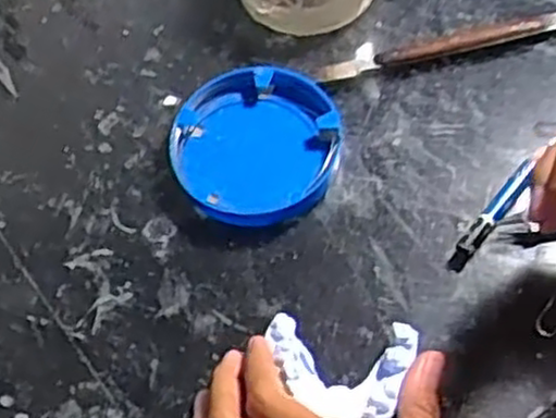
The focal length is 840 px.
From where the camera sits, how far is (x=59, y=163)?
410mm

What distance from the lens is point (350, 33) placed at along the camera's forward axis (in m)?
0.426

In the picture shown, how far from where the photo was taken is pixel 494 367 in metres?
0.347

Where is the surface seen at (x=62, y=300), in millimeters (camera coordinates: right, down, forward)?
(-98, 42, 377)

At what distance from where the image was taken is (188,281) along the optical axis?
37.7cm

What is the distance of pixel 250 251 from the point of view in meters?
0.381

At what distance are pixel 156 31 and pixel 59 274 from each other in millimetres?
142

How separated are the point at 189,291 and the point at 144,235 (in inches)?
1.41

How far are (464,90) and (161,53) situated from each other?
0.505 feet

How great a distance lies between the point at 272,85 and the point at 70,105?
0.342ft

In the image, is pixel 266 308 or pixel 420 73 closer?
pixel 266 308

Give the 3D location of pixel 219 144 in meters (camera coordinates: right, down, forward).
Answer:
(-0.028, -0.031, 0.404)

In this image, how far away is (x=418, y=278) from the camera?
36.6cm

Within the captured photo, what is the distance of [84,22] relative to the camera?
44.9 cm

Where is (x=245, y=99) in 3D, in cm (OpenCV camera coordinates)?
(-1.6, -5.4, 41.3)

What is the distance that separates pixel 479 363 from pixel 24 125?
24.9cm

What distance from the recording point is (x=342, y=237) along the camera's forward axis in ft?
1.241

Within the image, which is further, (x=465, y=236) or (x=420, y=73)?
(x=420, y=73)

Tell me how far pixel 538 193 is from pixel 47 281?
0.719 ft

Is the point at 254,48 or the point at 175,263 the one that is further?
the point at 254,48

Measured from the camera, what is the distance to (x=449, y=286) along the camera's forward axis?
1.194 ft
